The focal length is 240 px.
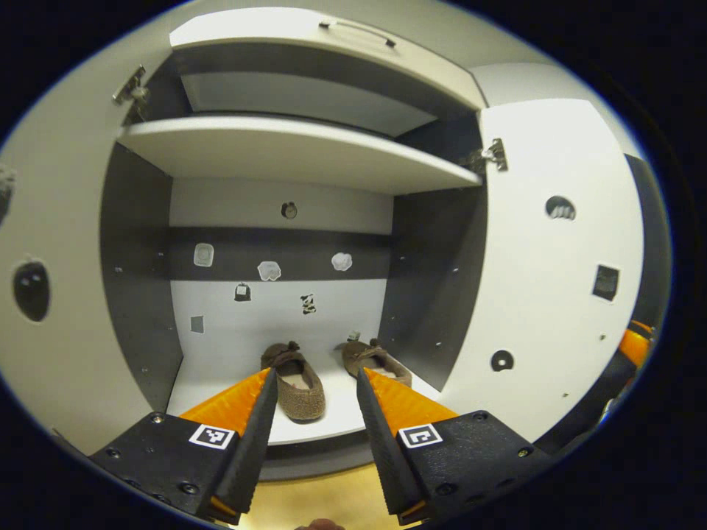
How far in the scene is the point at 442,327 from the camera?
1.426 feet

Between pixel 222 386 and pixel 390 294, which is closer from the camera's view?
pixel 222 386

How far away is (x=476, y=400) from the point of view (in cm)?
32.6

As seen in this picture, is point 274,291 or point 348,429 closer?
point 348,429

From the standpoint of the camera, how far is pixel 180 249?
0.36 metres

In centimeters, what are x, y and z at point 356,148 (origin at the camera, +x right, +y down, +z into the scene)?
(0.7, -15.0, 23.8)

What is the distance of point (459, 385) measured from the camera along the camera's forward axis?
1.216ft

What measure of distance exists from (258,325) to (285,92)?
529 millimetres

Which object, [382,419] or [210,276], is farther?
[210,276]

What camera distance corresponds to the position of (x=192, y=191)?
1.159 ft

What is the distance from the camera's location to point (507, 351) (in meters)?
0.30

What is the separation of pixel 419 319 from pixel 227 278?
1.361ft

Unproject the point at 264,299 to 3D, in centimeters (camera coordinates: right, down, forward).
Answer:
(-18.2, 8.0, 45.3)

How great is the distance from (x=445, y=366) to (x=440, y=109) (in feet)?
1.83

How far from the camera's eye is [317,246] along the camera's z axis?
480mm

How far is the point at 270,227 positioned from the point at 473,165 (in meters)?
0.41

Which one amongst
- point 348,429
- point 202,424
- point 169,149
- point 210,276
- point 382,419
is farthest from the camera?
point 210,276

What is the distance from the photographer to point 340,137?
0.21 metres

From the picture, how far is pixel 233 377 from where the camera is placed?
411mm

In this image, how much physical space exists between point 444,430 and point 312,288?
445mm

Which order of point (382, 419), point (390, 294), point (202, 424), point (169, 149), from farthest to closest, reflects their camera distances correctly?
point (390, 294), point (169, 149), point (382, 419), point (202, 424)

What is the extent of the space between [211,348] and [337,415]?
315mm

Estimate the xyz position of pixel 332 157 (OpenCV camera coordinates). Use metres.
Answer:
(-0.023, -0.157, 0.276)
